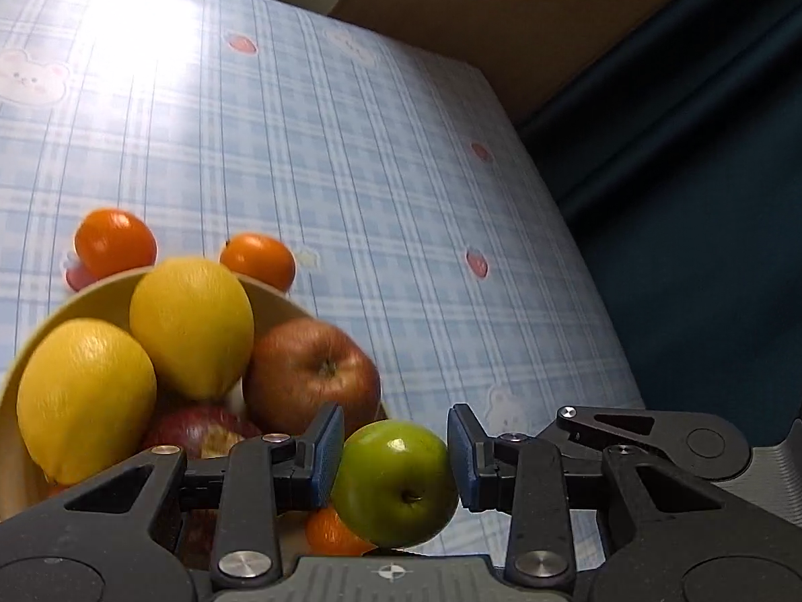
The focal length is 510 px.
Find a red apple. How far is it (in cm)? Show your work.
Pixel: (307, 364)
Opposite edges: (243, 376), (379, 376)
Apparent size = 379 - 243 = 136 px
Real size ≈ 5.8 cm
Depth = focal length · real size / apparent size = 510 · 5.8 / 136 = 21.8 cm
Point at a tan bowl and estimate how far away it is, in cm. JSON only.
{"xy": [16, 480], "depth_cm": 12.8}
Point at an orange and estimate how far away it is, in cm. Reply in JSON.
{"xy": [113, 240], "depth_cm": 20.0}
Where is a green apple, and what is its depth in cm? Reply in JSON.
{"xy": [393, 492], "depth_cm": 12.4}
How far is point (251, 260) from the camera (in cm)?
24.1
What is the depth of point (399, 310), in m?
0.32
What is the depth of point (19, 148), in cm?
19.7
